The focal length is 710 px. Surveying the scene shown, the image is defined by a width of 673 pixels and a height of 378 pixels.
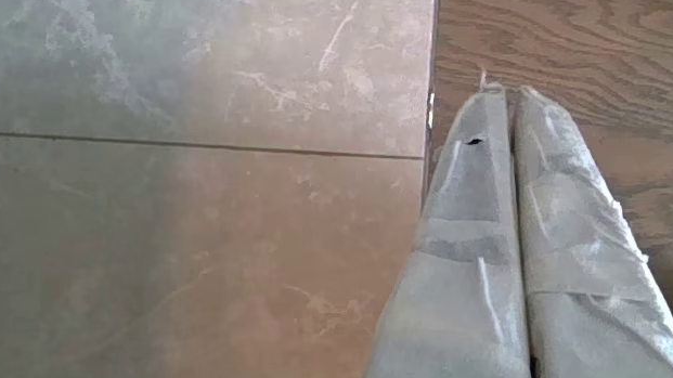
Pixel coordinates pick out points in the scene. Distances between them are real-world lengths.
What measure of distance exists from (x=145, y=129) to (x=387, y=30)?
0.754 feet

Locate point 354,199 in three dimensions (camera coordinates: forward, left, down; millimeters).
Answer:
(606, -21, 10)

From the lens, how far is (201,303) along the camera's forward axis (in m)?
0.620

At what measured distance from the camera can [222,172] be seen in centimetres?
62.6

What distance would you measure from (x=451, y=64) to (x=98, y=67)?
1.034 feet

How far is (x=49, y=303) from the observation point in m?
0.645

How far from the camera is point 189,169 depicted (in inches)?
24.83

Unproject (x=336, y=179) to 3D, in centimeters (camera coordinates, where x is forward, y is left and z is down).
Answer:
(61.0, -0.5, -0.8)

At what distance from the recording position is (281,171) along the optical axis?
0.618 meters

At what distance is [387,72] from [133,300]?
0.962 ft

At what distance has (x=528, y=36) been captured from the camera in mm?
590

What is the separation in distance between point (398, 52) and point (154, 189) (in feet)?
0.800

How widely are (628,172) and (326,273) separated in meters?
0.274

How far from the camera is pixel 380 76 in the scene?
2.004 ft

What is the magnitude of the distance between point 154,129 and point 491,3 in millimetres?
318

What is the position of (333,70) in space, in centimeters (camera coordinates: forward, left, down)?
(61.8, -0.2, -10.4)

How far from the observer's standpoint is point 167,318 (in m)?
0.624

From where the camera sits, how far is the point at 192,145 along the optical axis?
2.073 ft
